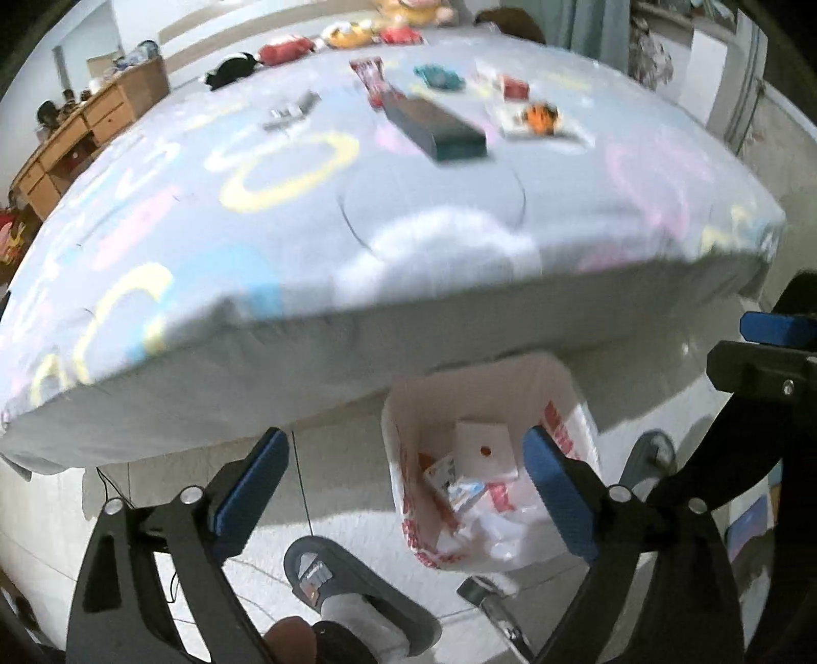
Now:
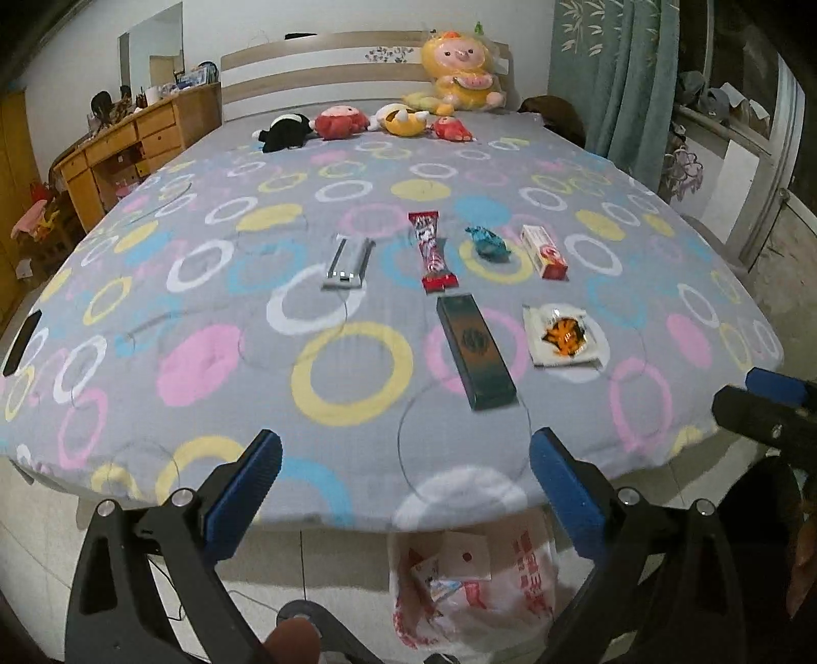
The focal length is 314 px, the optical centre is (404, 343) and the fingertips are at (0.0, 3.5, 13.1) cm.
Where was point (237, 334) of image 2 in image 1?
[174, 189]
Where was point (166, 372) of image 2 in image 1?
[105, 247]
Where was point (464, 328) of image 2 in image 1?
[414, 108]
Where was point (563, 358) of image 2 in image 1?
[541, 134]
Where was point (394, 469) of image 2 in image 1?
[335, 224]
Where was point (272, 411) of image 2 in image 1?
[198, 222]
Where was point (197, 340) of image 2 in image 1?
[136, 212]
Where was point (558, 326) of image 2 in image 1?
[527, 114]
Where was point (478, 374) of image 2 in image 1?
[433, 126]
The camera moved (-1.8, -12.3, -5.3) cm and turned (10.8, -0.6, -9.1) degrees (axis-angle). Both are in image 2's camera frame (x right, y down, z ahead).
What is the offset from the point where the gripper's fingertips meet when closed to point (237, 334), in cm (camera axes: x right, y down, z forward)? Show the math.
Match in image 1: (174, 189)
Lens distortion: too large to triangulate
Depth by eye ~ 28.4 cm
Right of the camera ~ -16.8 cm
Down from the camera ~ -0.9 cm
From the fingertips = (right, down, depth) - fingertips = (-16.8, -0.9, 28.4) - (0.0, 3.5, 13.1) = (-16.8, -4.4, 15.3) cm
Would the fingertips close on that exact spot? no
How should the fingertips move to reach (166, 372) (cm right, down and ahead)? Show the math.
Match in image 1: (105, 247)
Lens distortion: too large to triangulate
Depth by eye ~ 24.9 cm
Right of the camera ~ -24.0 cm
Down from the camera ~ 2.9 cm
From the fingertips = (right, down, depth) - fingertips = (-24.0, 2.9, 24.9) - (0.0, 3.5, 13.1) = (-24.0, -0.6, 11.8) cm
Would the fingertips close on that exact spot? no
